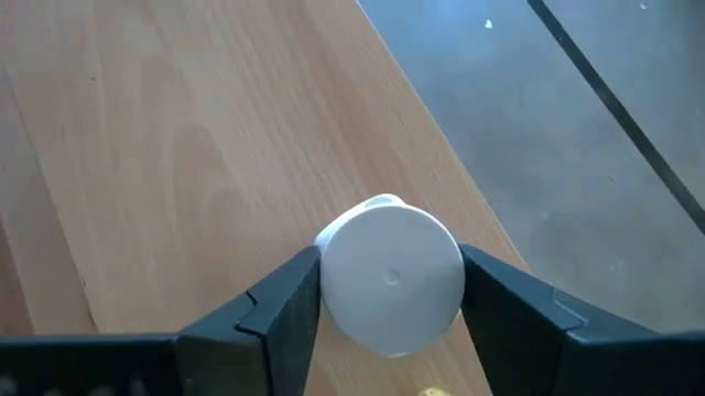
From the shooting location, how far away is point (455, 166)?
198mm

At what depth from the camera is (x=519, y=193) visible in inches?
51.89

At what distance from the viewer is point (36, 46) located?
0.183 m

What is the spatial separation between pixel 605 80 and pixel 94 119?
1.874m

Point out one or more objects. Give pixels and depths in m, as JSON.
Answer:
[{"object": "larger white medicine bottle", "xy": [388, 273], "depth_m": 0.095}]

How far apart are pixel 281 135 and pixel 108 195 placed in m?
0.087

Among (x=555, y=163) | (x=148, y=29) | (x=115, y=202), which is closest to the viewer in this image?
(x=115, y=202)

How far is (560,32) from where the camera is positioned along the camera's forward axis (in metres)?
1.572

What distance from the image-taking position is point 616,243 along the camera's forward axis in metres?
1.317

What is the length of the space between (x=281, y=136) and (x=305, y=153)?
0.051ft

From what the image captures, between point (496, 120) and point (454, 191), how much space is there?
133.6 centimetres

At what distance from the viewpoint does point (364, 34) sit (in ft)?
0.693

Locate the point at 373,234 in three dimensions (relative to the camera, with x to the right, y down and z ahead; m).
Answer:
(0.004, 0.009, 0.096)

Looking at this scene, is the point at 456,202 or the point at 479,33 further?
the point at 479,33

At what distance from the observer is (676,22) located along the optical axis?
168.8 cm

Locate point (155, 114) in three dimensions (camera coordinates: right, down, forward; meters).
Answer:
(-0.104, -0.044, 0.181)

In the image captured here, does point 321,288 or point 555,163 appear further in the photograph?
point 555,163

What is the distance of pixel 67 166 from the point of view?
0.171 meters
